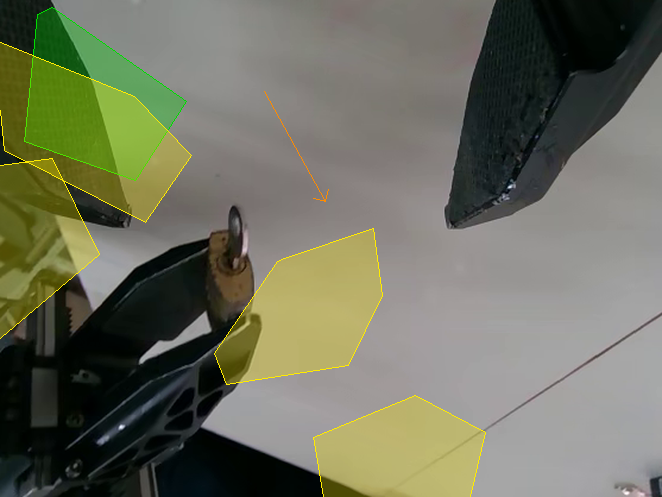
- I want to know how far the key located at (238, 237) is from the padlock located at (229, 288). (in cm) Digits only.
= 1.3
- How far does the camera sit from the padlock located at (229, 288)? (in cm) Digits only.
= 11.5
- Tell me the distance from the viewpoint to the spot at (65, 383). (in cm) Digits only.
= 13.8
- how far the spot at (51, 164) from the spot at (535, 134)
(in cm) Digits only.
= 7.3
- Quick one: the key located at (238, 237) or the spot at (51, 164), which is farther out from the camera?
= key located at (238, 237)
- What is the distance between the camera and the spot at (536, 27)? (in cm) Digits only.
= 6.1
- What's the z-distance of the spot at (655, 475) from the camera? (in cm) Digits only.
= 33.3
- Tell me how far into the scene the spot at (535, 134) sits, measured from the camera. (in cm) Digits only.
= 6.3
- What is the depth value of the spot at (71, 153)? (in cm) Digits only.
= 7.9
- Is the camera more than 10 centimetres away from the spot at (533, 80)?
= no
